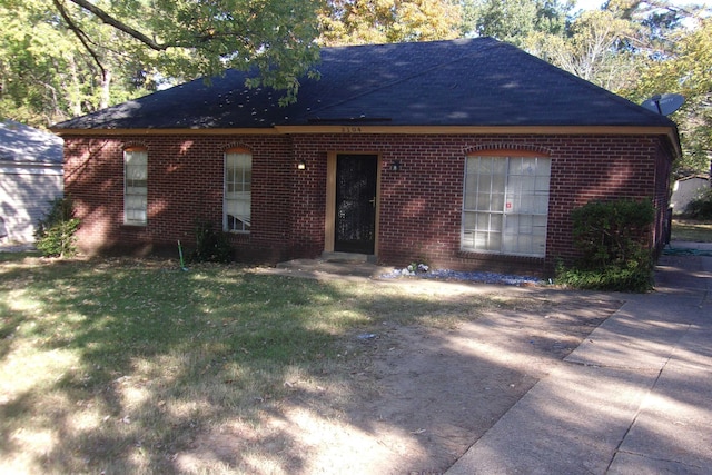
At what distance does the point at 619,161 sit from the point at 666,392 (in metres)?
6.29

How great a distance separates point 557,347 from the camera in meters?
6.38

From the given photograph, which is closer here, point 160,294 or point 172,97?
point 160,294

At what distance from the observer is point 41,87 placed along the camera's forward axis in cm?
3191

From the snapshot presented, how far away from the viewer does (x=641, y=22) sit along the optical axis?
47219 mm

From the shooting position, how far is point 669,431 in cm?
414

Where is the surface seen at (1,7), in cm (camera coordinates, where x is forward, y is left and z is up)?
(1733, 1026, 667)

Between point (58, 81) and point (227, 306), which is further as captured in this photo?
point (58, 81)

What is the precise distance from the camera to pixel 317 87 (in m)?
14.5

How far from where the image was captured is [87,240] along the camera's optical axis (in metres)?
15.6

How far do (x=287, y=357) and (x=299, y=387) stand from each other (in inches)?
32.8

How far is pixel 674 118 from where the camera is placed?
82.4 ft

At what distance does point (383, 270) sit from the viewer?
38.5 feet

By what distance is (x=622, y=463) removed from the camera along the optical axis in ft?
12.0

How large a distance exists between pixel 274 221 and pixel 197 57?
13.8 ft

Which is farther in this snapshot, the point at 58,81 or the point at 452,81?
the point at 58,81

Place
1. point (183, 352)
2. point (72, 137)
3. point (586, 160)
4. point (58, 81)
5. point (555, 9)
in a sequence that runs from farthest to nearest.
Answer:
point (555, 9) → point (58, 81) → point (72, 137) → point (586, 160) → point (183, 352)

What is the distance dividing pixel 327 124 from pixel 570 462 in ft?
30.5

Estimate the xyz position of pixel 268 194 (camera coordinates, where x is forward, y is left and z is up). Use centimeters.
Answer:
(1345, 196, 97)

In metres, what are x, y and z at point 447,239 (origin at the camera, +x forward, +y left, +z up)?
(11.66, -1.79, -0.04)

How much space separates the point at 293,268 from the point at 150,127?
17.3ft

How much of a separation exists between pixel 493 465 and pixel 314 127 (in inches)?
369

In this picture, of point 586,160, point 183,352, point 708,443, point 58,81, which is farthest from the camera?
point 58,81
